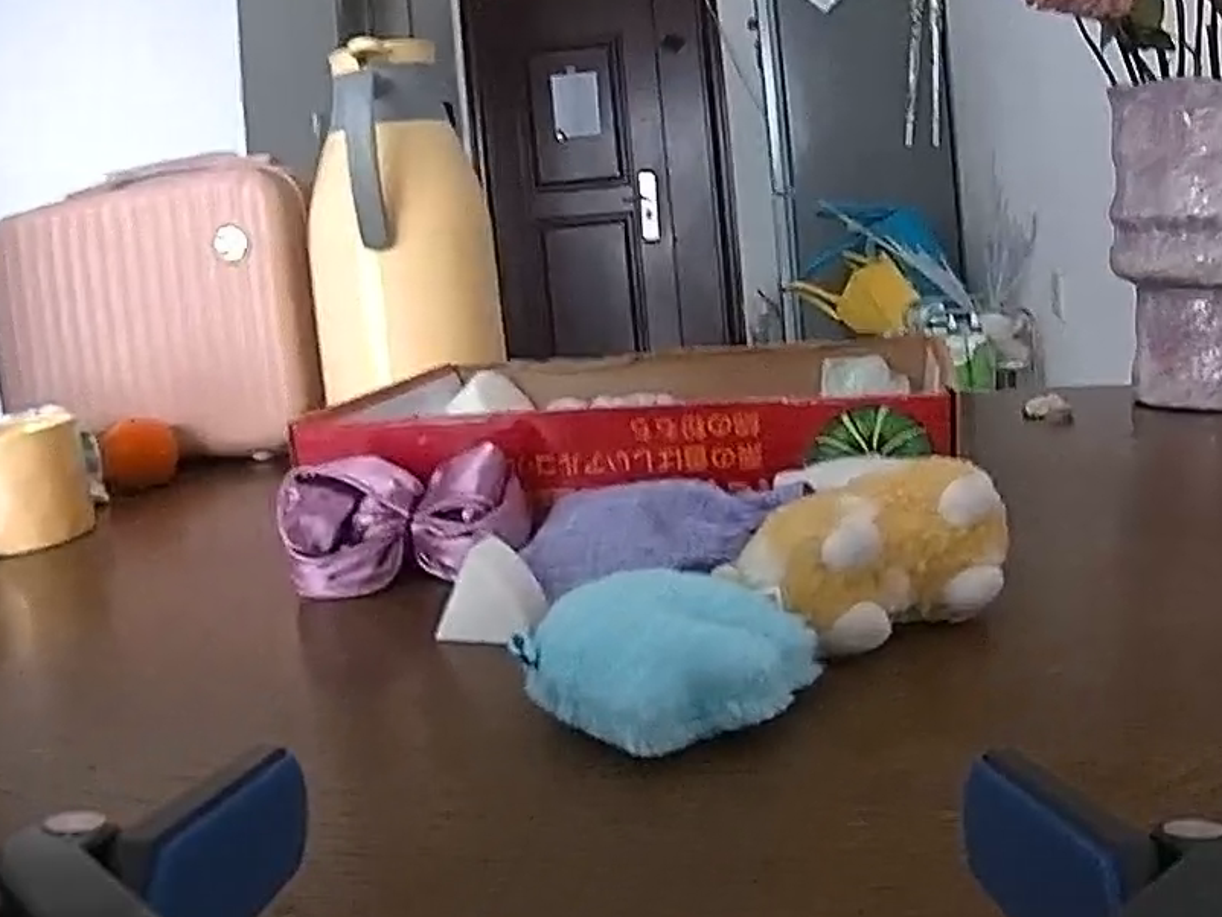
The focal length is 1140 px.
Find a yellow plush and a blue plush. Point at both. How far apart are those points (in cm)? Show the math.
Yellow plush: at (911, 539), depth ≈ 37.4 cm
Blue plush: at (657, 663), depth ≈ 31.3 cm
Difference in the image plane ≈ 9.2 cm
Depth difference = 37.4 - 31.3 = 6.1 cm
Straight-line distance = sqrt(difference in the image plane^2 + depth difference^2) = sqrt(9.2^2 + 6.1^2) = 11.0 cm
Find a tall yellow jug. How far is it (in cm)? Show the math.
Pixel: (395, 217)
Edge pixels: (310, 224), (485, 205)
Size in the image = sqrt((485 - 310)^2 + (224 - 205)^2) = 176 px
Physical size ≈ 12.7 cm
Distance from the camera = focal length * physical size / size in the image = 1140 * 12.7 / 176 = 82.3 cm
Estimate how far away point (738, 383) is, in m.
0.709
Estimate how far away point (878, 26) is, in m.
3.028
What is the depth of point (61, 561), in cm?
60.6
